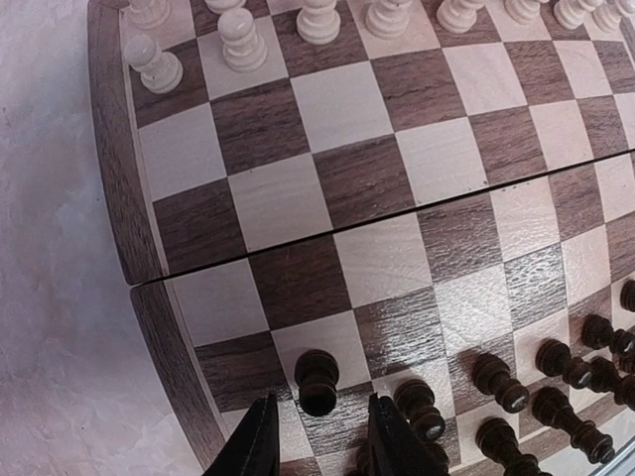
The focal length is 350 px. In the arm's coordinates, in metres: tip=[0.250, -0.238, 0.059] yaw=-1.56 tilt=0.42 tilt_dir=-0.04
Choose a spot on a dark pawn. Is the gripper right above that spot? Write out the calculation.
Dark pawn: pixel (316, 381)
Spot straight below the gripper: (322, 406)
Offset right in the picture: about -0.002 m
Offset up in the picture: about 0.008 m
Picture right, in the arm's axes = (cos(yaw), sin(yaw)) = (cos(-1.56), sin(-1.56)) = (0.011, -1.000)
Picture up, in the arm's axes = (-sin(yaw), cos(yaw)) = (1.000, 0.011)
Move = offset right * picture right + offset up * picture up = -0.002 * (0.011, -1.000) + 0.008 * (1.000, 0.011) = (0.008, 0.002) m
New position = tip + move = (0.250, -0.238) + (0.008, 0.002) = (0.258, -0.236) m
Length of the move = sqrt(0.008^2 + 0.002^2) = 0.008 m
Lined up (within 0.02 m)? 0.008 < 0.02, so yes
